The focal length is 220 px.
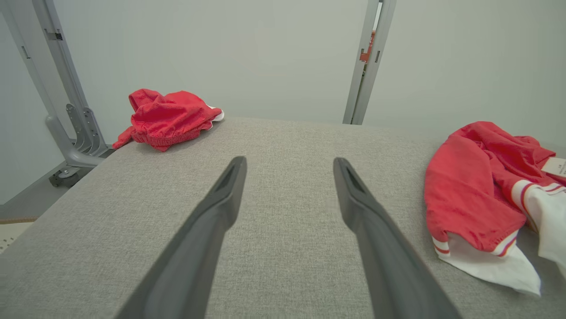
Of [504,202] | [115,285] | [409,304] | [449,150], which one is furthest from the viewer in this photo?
[449,150]

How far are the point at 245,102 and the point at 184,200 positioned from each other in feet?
1.85

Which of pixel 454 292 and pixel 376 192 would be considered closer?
pixel 454 292

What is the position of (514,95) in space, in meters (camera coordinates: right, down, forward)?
(0.827, -0.199, 0.728)

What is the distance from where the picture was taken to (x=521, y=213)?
0.740 ft

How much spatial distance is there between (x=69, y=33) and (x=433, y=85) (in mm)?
1227

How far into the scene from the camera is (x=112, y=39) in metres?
0.68

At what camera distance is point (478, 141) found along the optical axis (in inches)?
13.72

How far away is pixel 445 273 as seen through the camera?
203 millimetres

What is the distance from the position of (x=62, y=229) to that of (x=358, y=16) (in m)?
0.78

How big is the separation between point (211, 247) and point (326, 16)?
0.72m

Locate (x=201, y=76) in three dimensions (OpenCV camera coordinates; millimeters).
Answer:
(-275, -258, 732)

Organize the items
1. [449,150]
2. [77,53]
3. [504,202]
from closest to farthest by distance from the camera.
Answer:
1. [504,202]
2. [449,150]
3. [77,53]

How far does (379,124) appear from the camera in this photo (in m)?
0.81

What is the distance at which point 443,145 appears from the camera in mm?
362

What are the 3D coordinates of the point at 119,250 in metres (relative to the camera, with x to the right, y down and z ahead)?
(-0.162, 0.097, 0.207)

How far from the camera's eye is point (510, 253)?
0.20 meters

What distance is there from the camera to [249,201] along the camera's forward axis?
264 millimetres

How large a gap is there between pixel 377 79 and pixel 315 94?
0.21m

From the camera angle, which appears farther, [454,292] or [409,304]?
[454,292]

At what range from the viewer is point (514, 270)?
0.20 m

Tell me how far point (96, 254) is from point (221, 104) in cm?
64.1

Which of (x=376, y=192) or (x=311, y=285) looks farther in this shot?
(x=376, y=192)
